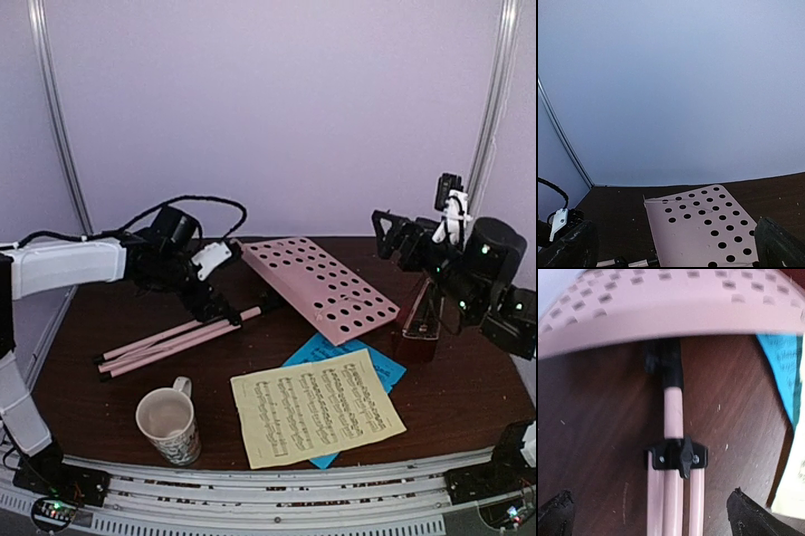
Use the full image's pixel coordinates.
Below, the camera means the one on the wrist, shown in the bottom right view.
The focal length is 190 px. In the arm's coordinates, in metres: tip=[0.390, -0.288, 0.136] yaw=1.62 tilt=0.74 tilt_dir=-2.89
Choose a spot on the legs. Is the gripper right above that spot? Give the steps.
Legs: at (673, 503)
Spot straight below the gripper: (664, 489)
Offset right in the picture ≈ 0.008 m
Offset up in the picture ≈ -0.012 m
Picture right, in the arm's axes = (cos(yaw), sin(yaw)) = (cos(1.62), sin(1.62)) = (-0.049, 0.999)
Picture up, in the arm's axes = (-sin(yaw), cos(yaw)) = (-0.999, -0.049)
Move = offset right × picture right + offset up × picture up = 0.008 × (-0.049, 0.999) + (-0.012) × (-0.999, -0.049) = (0.012, 0.009) m
Goal = tip + move = (0.390, -0.288) + (0.012, 0.009) = (0.402, -0.279) m
Length of the move = √(0.012² + 0.009²) = 0.015 m
Lined up (within 0.02 m)? 0.015 < 0.02, so yes
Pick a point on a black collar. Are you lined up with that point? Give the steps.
Black collar: at (680, 457)
Spot straight below the gripper: (664, 489)
Offset right in the picture ≈ 0.014 m
Offset up in the picture ≈ 0.026 m
Picture right, in the arm's axes = (cos(yaw), sin(yaw)) = (cos(1.62), sin(1.62)) = (-0.049, 0.999)
Picture up, in the arm's axes = (-sin(yaw), cos(yaw)) = (-0.999, -0.049)
Move = offset right × picture right + offset up × picture up = 0.014 × (-0.049, 0.999) + 0.026 × (-0.999, -0.049) = (-0.027, 0.013) m
Goal = tip + move = (0.390, -0.288) + (-0.027, 0.013) = (0.363, -0.275) m
Length of the move = √((-0.027)² + 0.013²) = 0.030 m
Lined up (within 0.02 m)? 0.030 ≥ 0.02, so no
